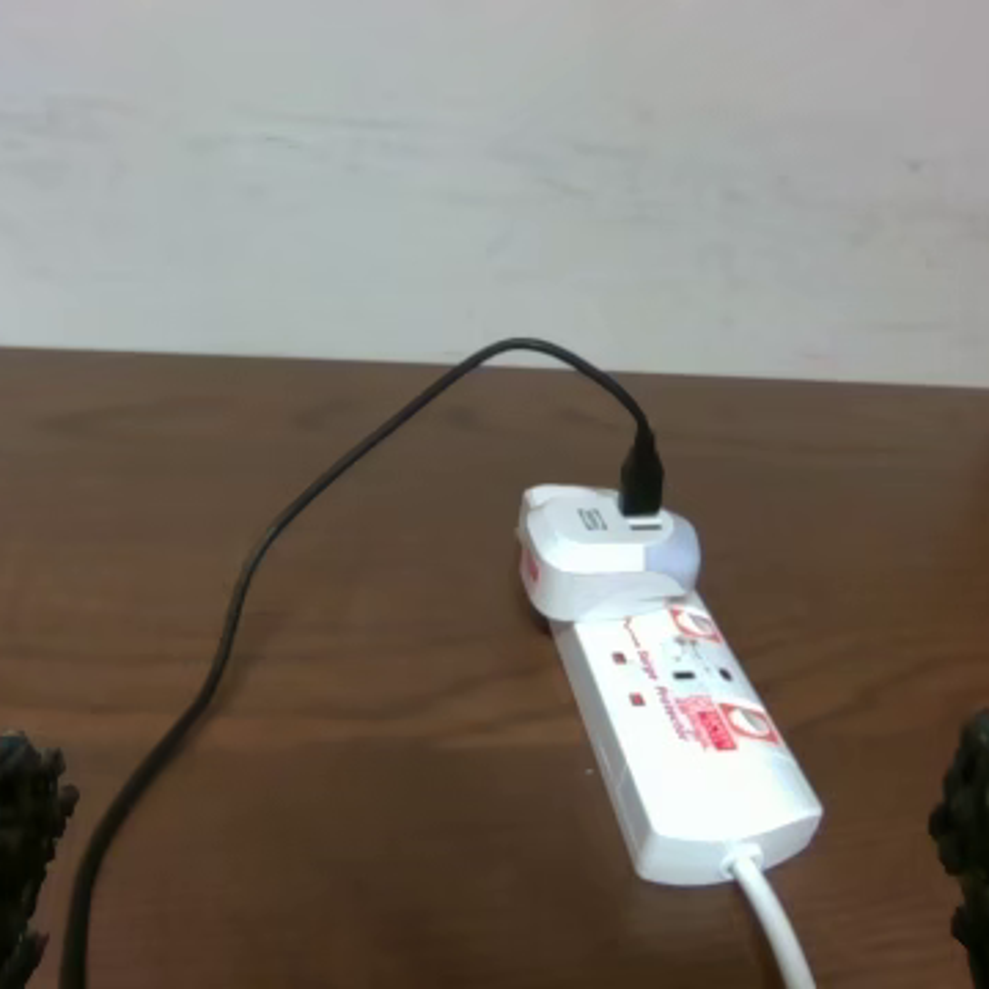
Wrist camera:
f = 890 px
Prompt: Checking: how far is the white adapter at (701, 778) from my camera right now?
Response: 28.7 cm

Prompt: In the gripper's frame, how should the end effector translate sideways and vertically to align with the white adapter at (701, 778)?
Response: 7.1 cm to the right, then 13.3 cm down

